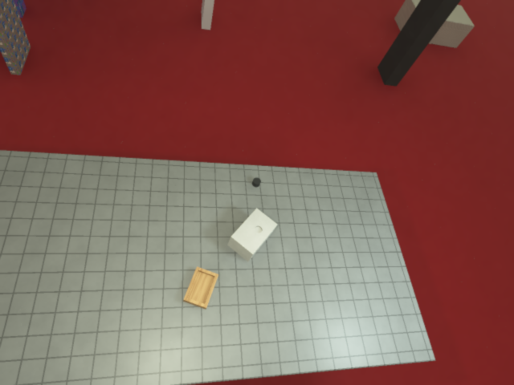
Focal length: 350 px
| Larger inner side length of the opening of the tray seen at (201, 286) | 6.4 cm |
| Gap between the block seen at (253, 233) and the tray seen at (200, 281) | 7.3 cm |
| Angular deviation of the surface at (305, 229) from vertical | 90° |
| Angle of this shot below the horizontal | 56° |
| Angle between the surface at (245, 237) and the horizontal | 0° |
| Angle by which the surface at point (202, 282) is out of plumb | 90° |
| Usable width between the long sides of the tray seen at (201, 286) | 3.9 cm |
